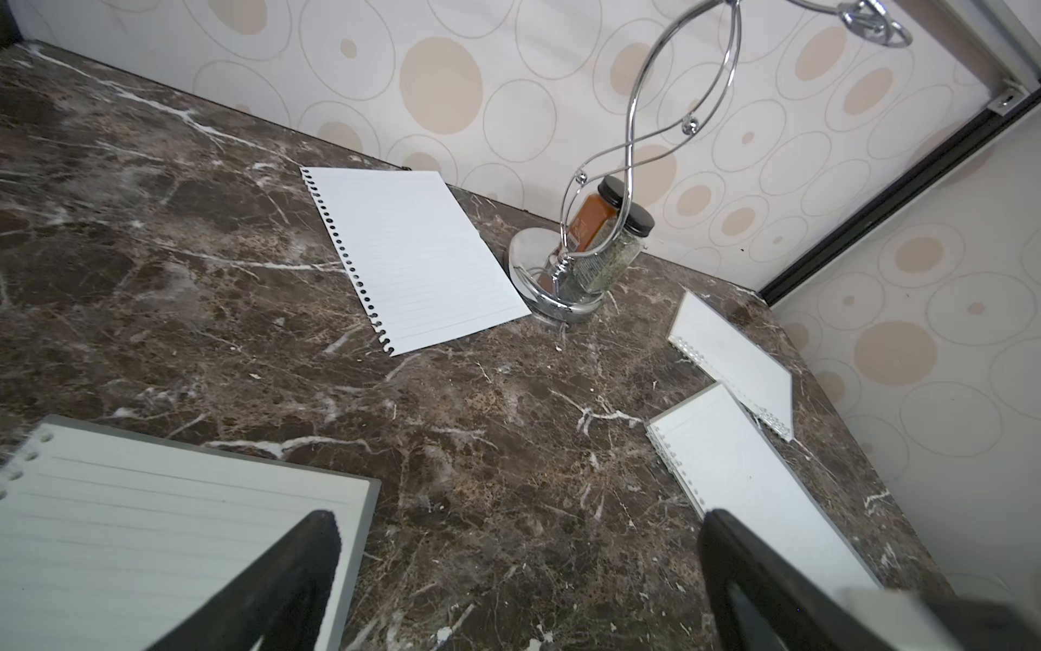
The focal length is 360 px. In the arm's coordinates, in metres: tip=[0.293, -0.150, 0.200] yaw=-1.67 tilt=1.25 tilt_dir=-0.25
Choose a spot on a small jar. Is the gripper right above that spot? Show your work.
Small jar: pixel (598, 269)
Going straight down, the gripper lands at: (385, 620)
Offset right in the picture ≈ 0.164 m
Offset up in the picture ≈ 0.318 m
Picture right, in the arm's axes = (cos(yaw), sin(yaw)) = (cos(-1.67), sin(-1.67)) = (-0.099, -0.995)
Picture up, in the arm's axes = (-sin(yaw), cos(yaw)) = (0.995, -0.099)
Move = offset right × picture right + offset up × picture up = 0.164 × (-0.099, -0.995) + 0.318 × (0.995, -0.099) = (0.300, -0.195) m
Target = tip + move = (0.293, -0.150) + (0.300, -0.195) = (0.593, -0.345) m
Length of the move = √(0.300² + (-0.195)²) = 0.358 m
Lined up (within 0.02 m)? 0.358 ≥ 0.02, so no
